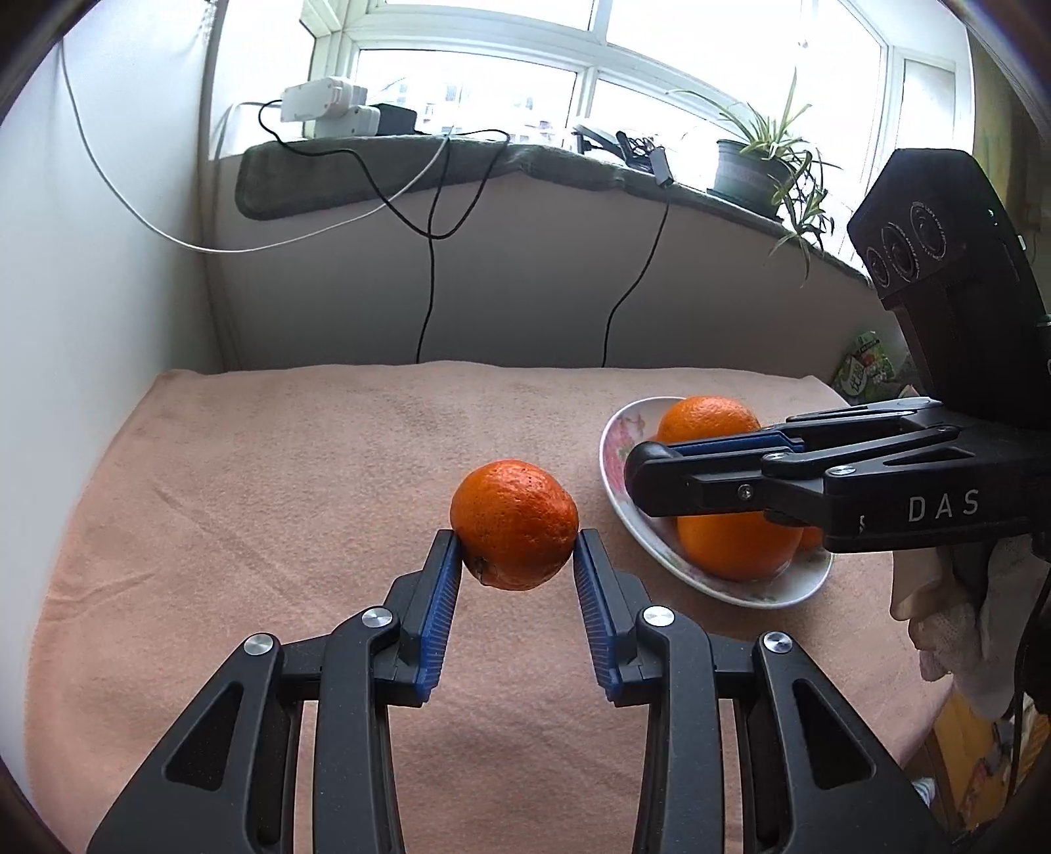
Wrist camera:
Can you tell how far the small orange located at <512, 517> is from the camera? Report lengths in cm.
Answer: 10.6 cm
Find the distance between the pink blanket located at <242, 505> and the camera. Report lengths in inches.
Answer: 7.6 in
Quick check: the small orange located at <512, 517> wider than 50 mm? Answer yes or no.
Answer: No
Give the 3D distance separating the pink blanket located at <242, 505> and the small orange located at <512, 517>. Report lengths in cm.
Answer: 18.1 cm
